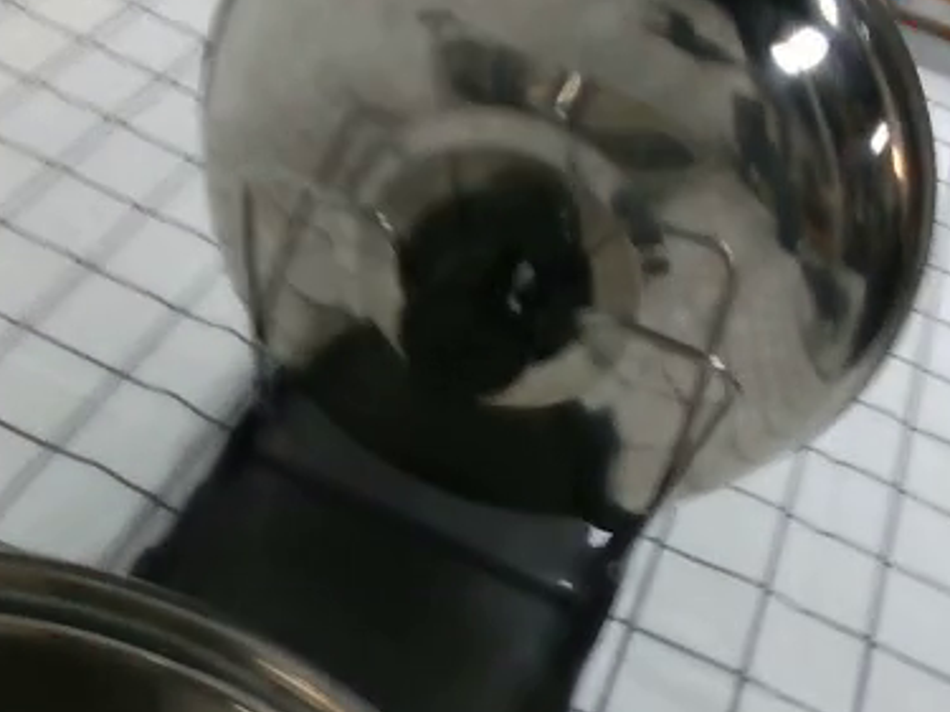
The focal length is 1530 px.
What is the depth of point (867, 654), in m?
0.54
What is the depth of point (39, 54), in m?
0.68
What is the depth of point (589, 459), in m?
0.45
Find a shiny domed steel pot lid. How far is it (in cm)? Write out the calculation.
Pixel: (568, 122)
Edge pixels: (214, 184), (933, 184)
Apparent size = 933 − 214 = 719 px
Physical size ≈ 19.2 cm
Distance from the camera = focal length × physical size ÷ apparent size = 1530 × 19.2 ÷ 719 = 40.9 cm
